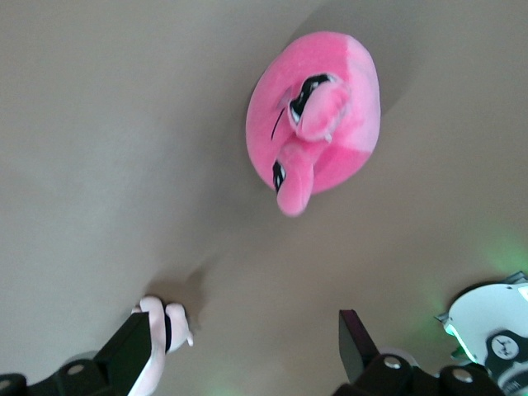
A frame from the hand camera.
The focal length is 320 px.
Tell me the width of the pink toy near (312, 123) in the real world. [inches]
about 6.3 inches
